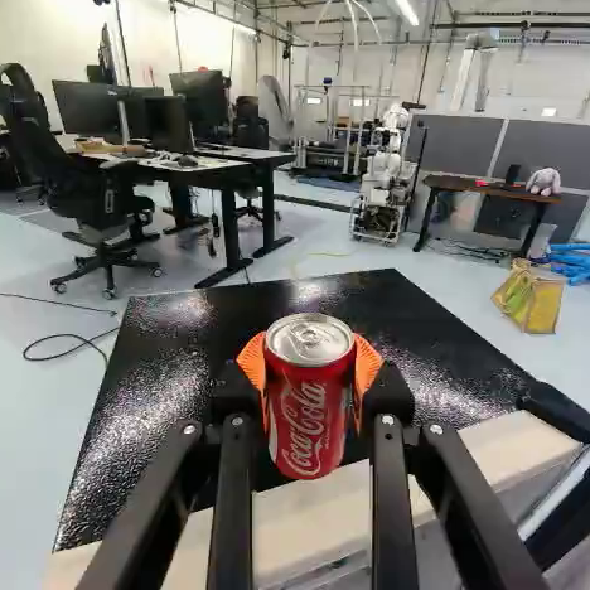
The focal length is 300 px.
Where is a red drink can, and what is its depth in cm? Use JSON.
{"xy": [308, 344], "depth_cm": 17.5}
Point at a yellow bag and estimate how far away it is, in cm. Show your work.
Pixel: (530, 296)
Endpoints: (503, 285), (558, 310)
Span in pixels = sqrt((558 - 503)^2 + (310 - 285)^2) = 60 px
Actual span: about 37.1 cm
Depth = focal length * actual span / span in pixels = 300 * 37.1 / 60 = 185.5 cm
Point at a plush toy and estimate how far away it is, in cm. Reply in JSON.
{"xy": [543, 183], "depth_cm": 237.8}
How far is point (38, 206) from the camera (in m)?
3.459
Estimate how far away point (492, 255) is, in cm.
295.9
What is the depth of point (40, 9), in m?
3.873
